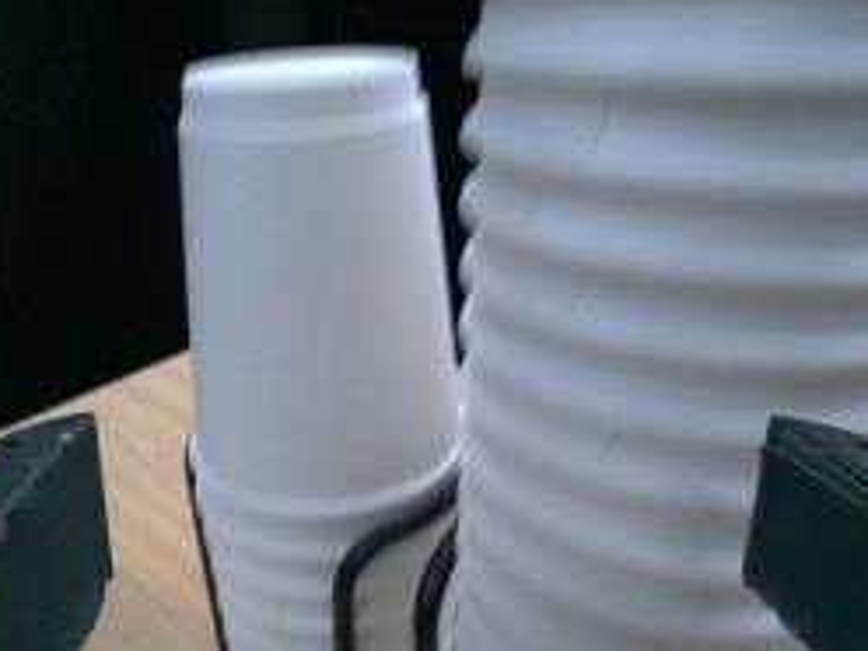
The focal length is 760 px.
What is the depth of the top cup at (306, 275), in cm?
20.2
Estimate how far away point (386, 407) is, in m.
0.20
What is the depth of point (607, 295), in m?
0.12
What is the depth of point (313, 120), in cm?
17.1
